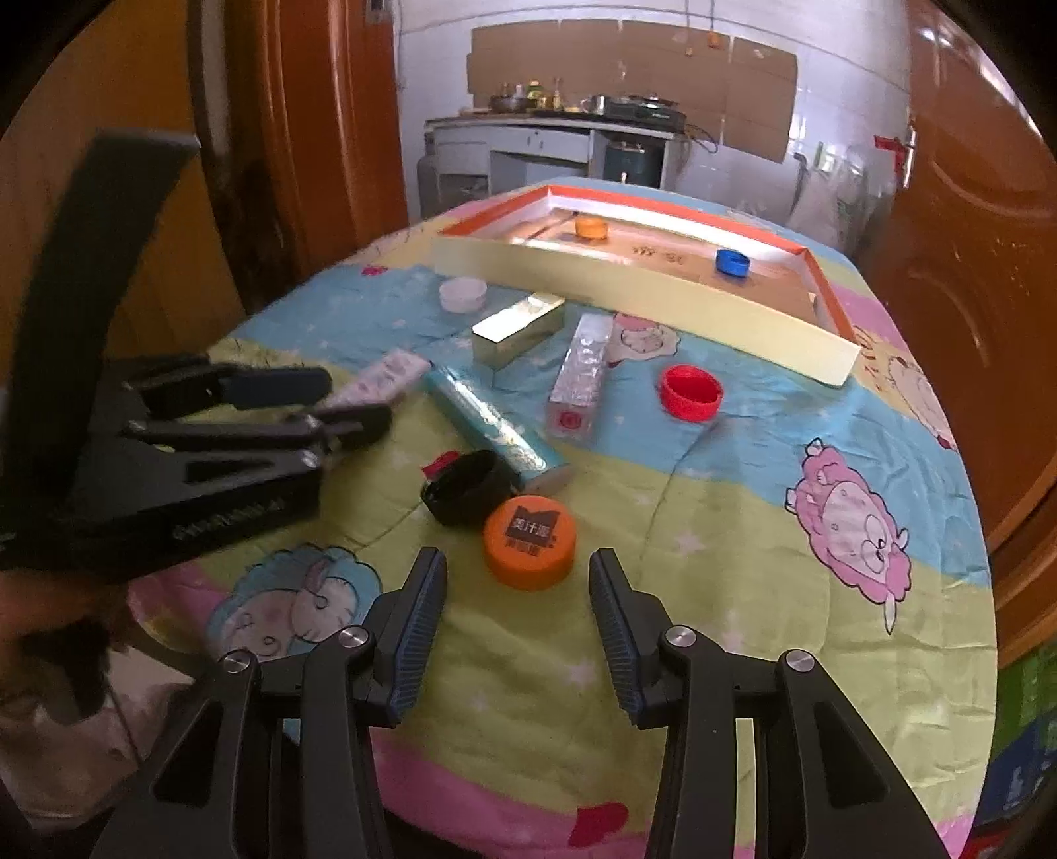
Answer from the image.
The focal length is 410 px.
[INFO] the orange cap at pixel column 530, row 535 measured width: 2.8 cm
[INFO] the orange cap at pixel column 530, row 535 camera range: 12.4 cm
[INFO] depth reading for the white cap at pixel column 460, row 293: 24.2 cm
